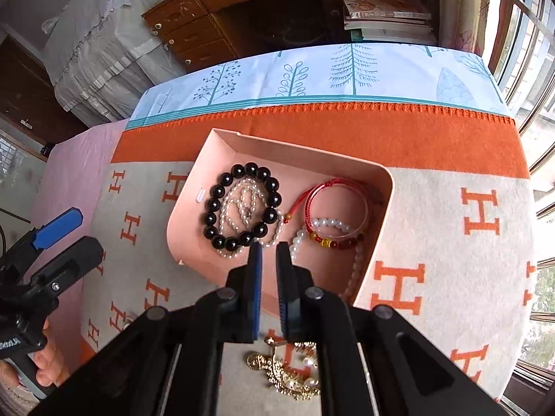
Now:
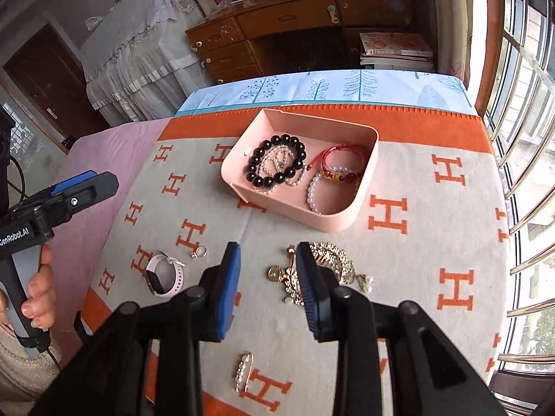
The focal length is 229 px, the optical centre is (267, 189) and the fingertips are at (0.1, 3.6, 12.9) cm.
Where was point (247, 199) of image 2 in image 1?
[204, 275]
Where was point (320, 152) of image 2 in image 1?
[303, 192]
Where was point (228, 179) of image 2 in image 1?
[175, 254]
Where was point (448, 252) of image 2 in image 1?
[466, 330]
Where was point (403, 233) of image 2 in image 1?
[415, 314]
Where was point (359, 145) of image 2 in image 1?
[358, 180]
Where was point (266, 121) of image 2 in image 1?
[223, 143]
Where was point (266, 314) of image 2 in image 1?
[251, 397]
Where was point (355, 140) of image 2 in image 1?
[352, 171]
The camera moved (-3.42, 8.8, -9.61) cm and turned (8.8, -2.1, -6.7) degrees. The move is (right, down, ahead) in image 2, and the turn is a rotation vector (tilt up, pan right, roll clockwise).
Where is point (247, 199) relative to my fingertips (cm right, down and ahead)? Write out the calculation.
Same point in image 1: (204, 275)
Lens distortion: small
With the camera's turn undone = (204, 275) rotated by (-8.8, 2.1, 6.7) degrees = (197, 308)
Parallax in y = 308 - 199 = 109 px
Pixels from centre = 308 - 189 = 119 px
Depth = (focal length × move down - pixels from centre × move ahead) / parallax = (229 × 8.8 - 119 × (-9.61)) / 109 = (2015.2 - (-1143.59)) / 109 = 3158.79 / 109 = 29.0 cm
Right of the camera = (x - centre x) × depth / focal length = (247 - 267) × 29.0 / 229 = -2.5 cm
Down from the camera = (y - centre y) × depth / focal length = (199 - 189) × 29.0 / 229 = 1.3 cm
From the fingertips = (right, down, depth) - fingertips = (-2.5, 1.3, 29.0) - (0.1, 3.6, 12.9) = (-2.6, -2.3, 16.1) cm
Would closing now pinch that exact spot? no
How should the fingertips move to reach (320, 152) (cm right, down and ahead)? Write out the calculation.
Same point in image 1: (303, 192)
Lens distortion: small
With the camera's turn undone = (303, 192) rotated by (-8.8, 2.1, 6.7) degrees = (310, 232)
Parallax in y = 232 - 152 = 80 px
Pixels from centre = 232 - 189 = 43 px
Depth = (focal length × move down - pixels from centre × move ahead) / parallax = (229 × 8.8 - 43 × (-9.61)) / 80 = (2015.2 - (-413.23)) / 80 = 2428.43 / 80 = 30.4 cm
Right of the camera ≈ 7.3 cm
Down from the camera ≈ -5.0 cm
From the fingertips = (right, down, depth) - fingertips = (7.3, -5.0, 30.4) - (0.1, 3.6, 12.9) = (7.2, -8.6, 17.5) cm
Would closing now pinch that exact spot? no
